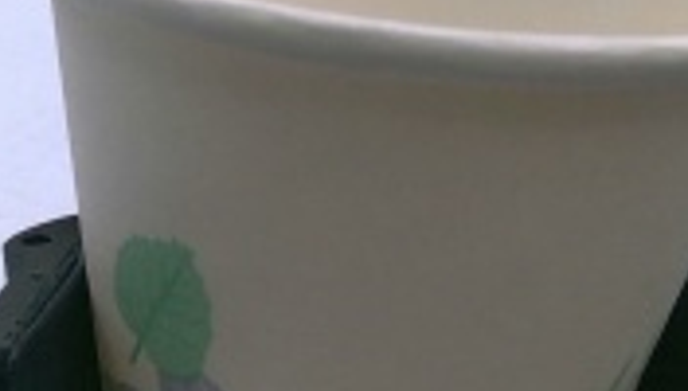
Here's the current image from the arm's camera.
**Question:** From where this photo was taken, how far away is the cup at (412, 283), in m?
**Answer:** Close to 0.059 metres.

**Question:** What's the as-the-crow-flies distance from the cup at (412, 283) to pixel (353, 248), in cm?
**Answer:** Around 0.5 centimetres.

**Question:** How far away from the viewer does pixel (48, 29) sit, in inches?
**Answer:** Maybe 15.8 inches.

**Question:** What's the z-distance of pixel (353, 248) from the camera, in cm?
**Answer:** I'd estimate 5.8 centimetres.

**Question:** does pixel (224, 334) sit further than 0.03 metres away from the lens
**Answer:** Yes.

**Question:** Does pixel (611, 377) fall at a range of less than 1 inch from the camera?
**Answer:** No.

